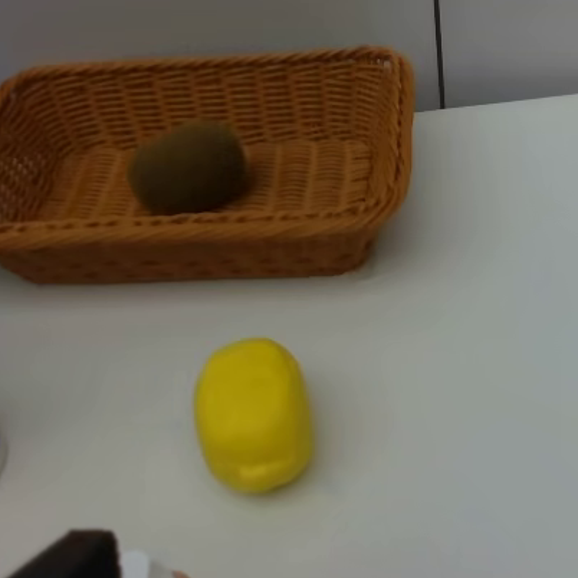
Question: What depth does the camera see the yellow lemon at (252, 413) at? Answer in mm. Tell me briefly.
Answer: The range from the camera to the yellow lemon at (252, 413) is 410 millimetres.

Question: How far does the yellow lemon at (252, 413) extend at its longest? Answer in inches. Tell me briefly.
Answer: At its longest, the yellow lemon at (252, 413) measures roughly 3.0 inches.

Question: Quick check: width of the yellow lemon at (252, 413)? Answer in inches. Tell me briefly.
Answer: The real-world width of the yellow lemon at (252, 413) is close to 2.1 inches.

